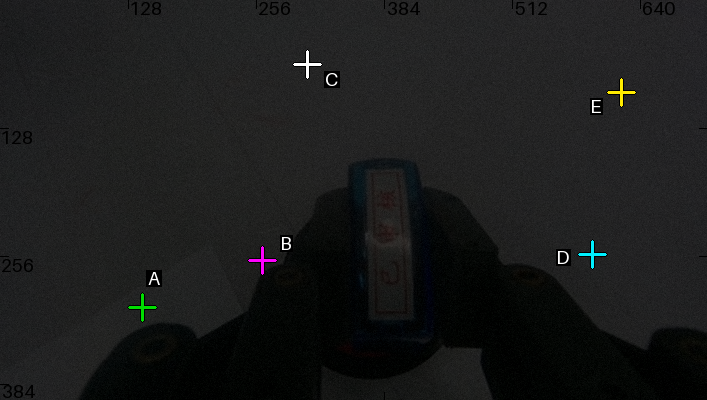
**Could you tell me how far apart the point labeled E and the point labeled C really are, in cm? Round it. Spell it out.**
Sixteen centimetres

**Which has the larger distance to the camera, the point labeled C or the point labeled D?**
The point labeled C

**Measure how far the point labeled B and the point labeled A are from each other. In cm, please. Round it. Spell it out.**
Six centimetres

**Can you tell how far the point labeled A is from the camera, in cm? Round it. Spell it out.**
Sixteen centimetres

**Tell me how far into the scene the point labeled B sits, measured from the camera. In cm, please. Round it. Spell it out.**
Sixteen centimetres

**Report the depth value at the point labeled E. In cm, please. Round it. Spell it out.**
Seventeen centimetres

